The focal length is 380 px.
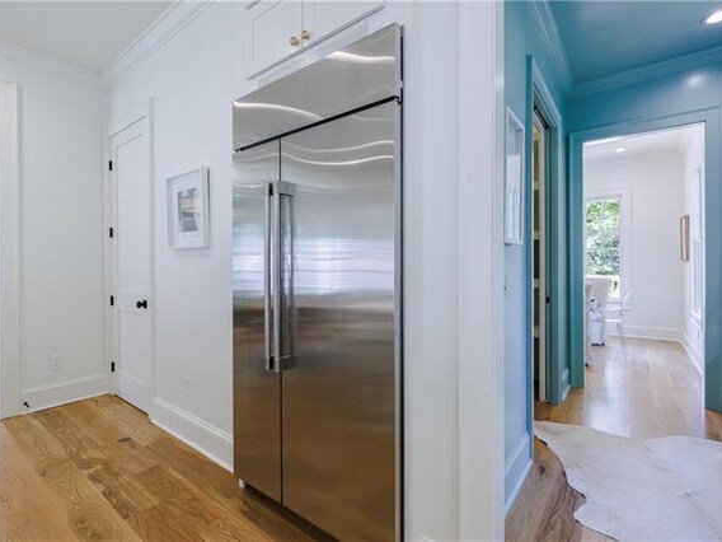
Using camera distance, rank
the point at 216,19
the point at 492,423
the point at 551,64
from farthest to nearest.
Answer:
the point at 551,64 → the point at 216,19 → the point at 492,423

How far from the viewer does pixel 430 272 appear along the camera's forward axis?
1409 millimetres

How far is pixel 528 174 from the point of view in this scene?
2402 millimetres

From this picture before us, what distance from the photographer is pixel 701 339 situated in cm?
429

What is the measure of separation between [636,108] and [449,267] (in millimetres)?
3300

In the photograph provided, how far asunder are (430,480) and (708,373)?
3.09m

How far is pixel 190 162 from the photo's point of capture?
2.64 metres

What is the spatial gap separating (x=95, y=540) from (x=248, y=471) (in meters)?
0.68

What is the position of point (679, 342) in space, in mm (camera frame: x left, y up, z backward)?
(-4659, -1051, -5557)

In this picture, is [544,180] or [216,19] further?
[544,180]

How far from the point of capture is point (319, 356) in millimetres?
1657

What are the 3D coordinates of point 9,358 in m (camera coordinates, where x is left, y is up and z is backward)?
(2.83, -0.70, -3.08)

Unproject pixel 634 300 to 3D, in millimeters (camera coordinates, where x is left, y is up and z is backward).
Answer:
(-4357, -476, -6043)

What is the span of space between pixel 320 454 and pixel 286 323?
589mm

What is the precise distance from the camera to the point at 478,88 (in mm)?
1270

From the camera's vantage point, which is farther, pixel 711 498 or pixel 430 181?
pixel 711 498

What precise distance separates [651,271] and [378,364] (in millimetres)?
6291

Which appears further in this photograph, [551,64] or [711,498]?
[551,64]

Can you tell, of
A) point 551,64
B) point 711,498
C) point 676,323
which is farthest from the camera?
point 676,323

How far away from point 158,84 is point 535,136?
3.15m

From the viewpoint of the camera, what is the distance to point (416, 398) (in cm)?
144

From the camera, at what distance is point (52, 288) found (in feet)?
10.9

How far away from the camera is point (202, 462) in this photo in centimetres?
236
